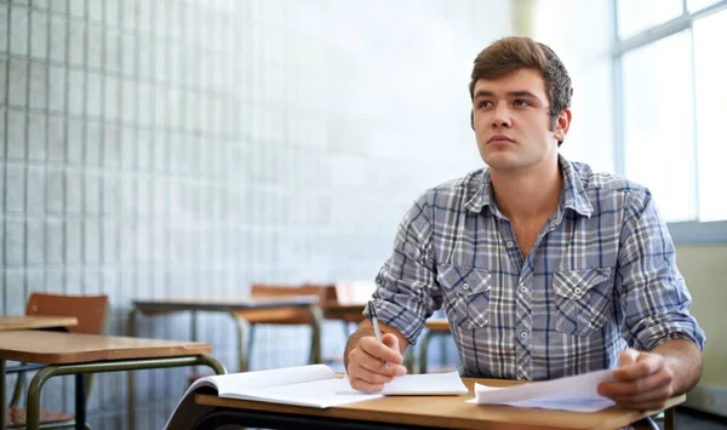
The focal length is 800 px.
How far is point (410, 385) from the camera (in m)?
1.196
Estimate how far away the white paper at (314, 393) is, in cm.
112.5
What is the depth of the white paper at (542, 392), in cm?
97.3
